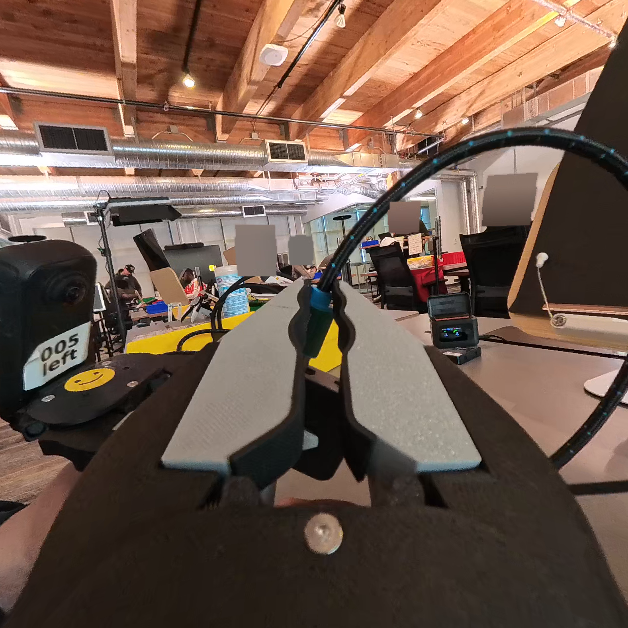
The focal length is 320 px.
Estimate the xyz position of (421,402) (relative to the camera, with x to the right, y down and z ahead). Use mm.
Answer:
(26, 21, 76)

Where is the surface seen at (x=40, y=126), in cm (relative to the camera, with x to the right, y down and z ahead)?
(-292.5, -200.9, 352.2)

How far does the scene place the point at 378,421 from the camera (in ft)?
0.235

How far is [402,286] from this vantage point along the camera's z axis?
109.95 inches

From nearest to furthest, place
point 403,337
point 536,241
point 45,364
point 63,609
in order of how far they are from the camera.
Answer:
point 63,609
point 403,337
point 45,364
point 536,241

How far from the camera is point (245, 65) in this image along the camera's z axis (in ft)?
11.917

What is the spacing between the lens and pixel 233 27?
3.303 metres

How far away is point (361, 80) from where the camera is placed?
386.0cm

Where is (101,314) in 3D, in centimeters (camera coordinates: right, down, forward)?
(-252.4, 1.3, 390.8)

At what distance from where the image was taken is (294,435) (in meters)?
0.074

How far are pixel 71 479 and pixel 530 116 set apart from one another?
6361 millimetres

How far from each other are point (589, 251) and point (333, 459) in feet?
1.069

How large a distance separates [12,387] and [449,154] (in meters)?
0.244

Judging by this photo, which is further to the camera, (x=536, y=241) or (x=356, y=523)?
(x=536, y=241)

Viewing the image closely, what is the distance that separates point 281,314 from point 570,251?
1.166ft

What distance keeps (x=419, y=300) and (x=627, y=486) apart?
8.416ft

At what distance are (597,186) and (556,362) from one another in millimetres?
229

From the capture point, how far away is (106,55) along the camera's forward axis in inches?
135.61

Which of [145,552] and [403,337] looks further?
[403,337]

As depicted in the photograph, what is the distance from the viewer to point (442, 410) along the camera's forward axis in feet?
0.243

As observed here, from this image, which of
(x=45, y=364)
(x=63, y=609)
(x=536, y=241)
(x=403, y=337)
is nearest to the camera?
(x=63, y=609)

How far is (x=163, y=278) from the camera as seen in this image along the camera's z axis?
1903mm

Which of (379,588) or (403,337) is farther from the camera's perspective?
(403,337)
